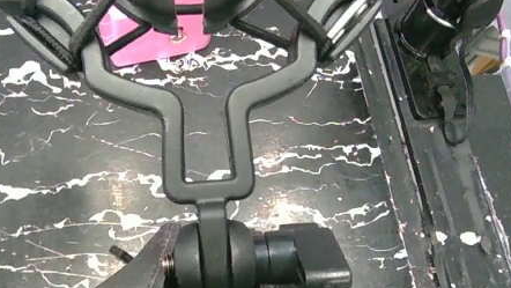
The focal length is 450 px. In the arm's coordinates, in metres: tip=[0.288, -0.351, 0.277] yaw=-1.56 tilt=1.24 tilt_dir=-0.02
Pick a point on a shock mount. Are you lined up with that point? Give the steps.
Shock mount: at (212, 189)
Where the gripper would land if lowered vertically: (214, 239)
Offset right in the picture ≈ -0.004 m
Offset up in the picture ≈ 0.001 m
Picture right, in the arm's axes = (cos(yaw), sin(yaw)) = (cos(-1.56), sin(-1.56)) = (0.011, -1.000)
Picture up, in the arm's axes = (-sin(yaw), cos(yaw)) = (1.000, 0.011)
Move = offset right × picture right + offset up × picture up = -0.004 × (0.011, -1.000) + 0.001 × (1.000, 0.011) = (0.001, 0.004) m
New position = tip + move = (0.288, -0.351) + (0.001, 0.004) = (0.289, -0.347) m
Distance to move = √(0.001² + 0.004²) = 0.004 m
Lined up (within 0.02 m)? 0.004 < 0.02, so yes
